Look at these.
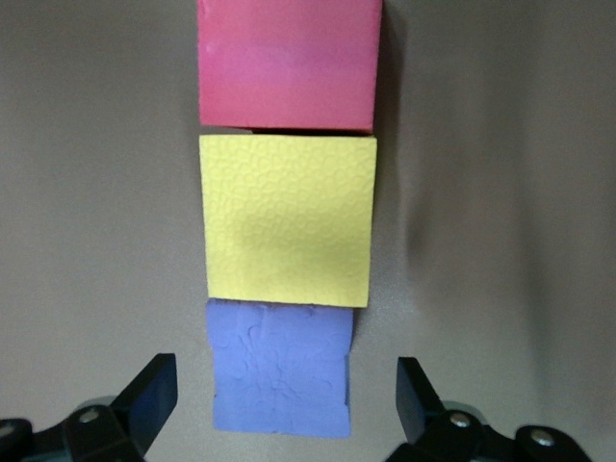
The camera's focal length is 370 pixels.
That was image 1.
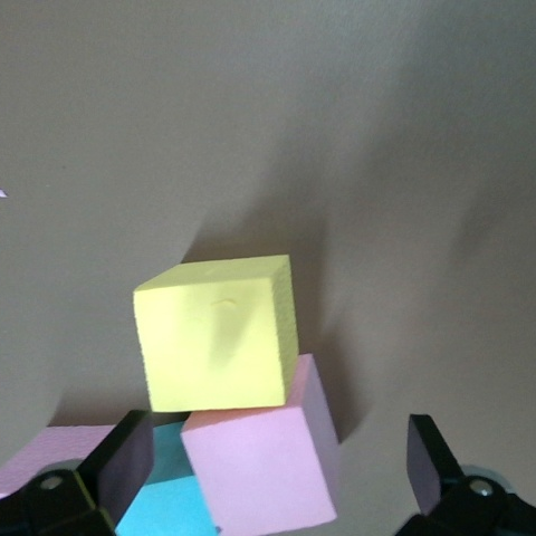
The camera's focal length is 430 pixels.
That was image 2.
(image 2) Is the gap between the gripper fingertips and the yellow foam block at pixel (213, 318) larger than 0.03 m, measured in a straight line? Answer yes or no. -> yes
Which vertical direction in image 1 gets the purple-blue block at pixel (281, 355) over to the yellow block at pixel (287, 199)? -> up
